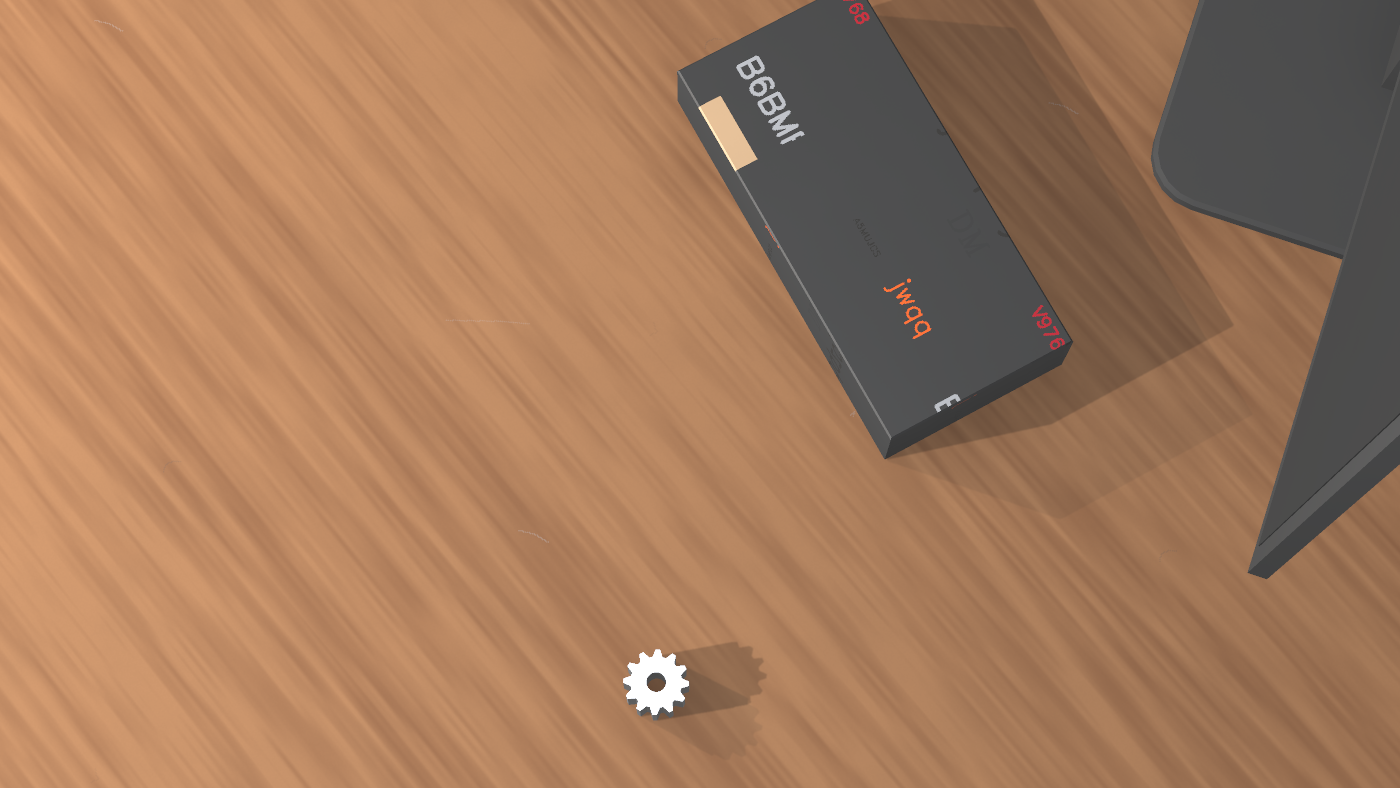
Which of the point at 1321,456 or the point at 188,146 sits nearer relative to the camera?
the point at 1321,456

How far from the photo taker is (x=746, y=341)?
1.22 metres

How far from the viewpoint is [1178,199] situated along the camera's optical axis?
1.23m

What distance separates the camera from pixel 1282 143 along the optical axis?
1.24 meters

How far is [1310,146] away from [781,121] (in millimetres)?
244

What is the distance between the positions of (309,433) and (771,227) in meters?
0.23

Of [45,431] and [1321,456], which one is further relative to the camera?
[45,431]

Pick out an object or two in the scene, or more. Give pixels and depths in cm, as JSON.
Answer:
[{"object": "box", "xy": [872, 220], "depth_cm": 119.4}]

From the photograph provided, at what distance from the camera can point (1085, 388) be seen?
3.994ft

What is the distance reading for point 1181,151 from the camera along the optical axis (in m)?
1.23

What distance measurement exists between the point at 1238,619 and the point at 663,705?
0.842 ft

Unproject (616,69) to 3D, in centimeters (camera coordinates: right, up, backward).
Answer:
(-3.9, 15.0, -125.4)

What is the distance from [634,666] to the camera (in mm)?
1167

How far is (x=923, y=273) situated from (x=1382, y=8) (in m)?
0.26

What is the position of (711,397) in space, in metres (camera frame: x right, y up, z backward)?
(0.005, -0.002, -1.216)

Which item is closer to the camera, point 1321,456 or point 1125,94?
point 1321,456

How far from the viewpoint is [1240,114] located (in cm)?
123.8

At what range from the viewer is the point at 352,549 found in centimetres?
119.9
